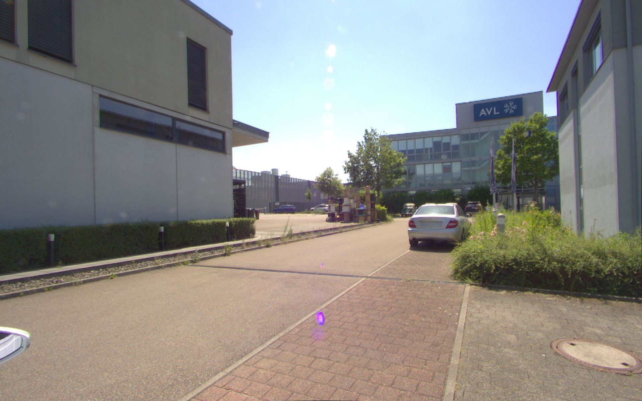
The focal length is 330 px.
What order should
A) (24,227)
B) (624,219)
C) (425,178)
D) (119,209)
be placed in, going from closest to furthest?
(24,227)
(119,209)
(624,219)
(425,178)

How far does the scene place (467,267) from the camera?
650cm

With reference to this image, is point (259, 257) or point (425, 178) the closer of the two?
point (259, 257)

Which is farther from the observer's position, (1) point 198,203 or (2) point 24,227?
(1) point 198,203

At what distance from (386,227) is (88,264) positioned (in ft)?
59.0

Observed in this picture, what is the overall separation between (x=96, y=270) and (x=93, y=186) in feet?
10.8

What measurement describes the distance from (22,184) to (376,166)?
33.6 m

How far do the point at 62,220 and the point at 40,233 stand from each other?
5.31ft

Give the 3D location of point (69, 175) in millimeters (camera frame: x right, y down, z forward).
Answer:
(-6990, -838, 9091)

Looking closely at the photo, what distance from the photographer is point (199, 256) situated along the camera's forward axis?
9465mm

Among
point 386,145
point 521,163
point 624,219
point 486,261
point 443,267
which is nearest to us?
point 486,261

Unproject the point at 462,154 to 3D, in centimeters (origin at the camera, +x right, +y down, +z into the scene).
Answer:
(1965, -692, 4565)

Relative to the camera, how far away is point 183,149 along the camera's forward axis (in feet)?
41.2

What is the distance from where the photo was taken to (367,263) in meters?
8.39

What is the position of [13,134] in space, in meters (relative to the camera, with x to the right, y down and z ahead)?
(-7.52, -1.69, 8.02)

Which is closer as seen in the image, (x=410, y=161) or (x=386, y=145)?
(x=386, y=145)

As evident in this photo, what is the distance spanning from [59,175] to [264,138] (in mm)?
9842

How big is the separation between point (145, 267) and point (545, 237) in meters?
8.96

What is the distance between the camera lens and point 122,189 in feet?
34.1

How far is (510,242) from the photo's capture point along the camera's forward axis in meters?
6.46

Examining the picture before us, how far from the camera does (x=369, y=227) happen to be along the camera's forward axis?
23362 mm

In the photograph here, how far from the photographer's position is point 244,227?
13.7m

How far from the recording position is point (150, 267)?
8.21 m
